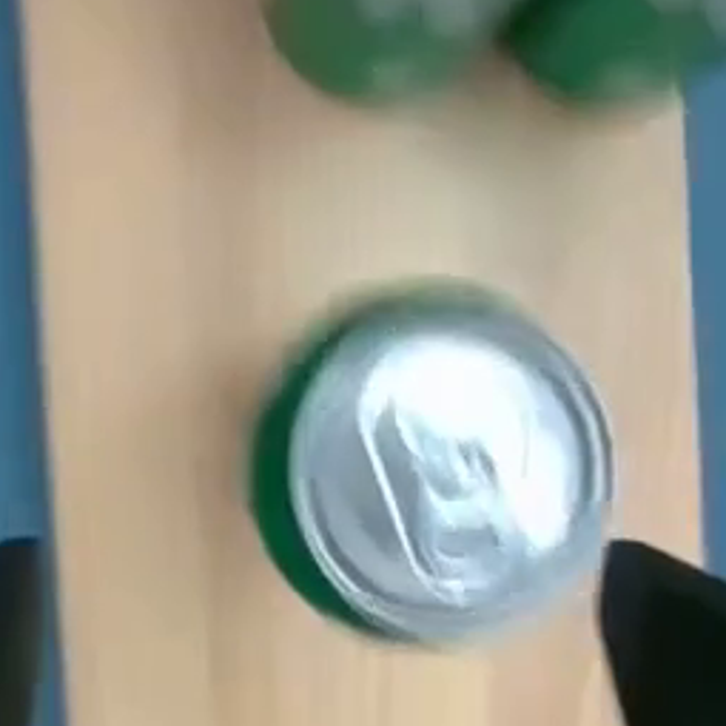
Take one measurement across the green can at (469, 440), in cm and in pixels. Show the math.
Physical size ~ 5.8 cm
Edges: (280, 566), (579, 367)
Size in the image = sqrt((579 - 280)**2 + (566 - 367)**2) = 359 px
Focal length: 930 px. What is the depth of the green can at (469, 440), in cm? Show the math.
Distance from the camera = focal length * physical size / size in the image = 930 * 5.8 / 359 = 15.0 cm
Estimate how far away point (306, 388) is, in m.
0.144
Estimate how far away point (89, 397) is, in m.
0.261
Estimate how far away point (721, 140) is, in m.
0.323
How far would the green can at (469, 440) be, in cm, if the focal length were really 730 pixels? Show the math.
Distance from the camera = focal length * physical size / size in the image = 730 * 5.8 / 359 = 11.8 cm
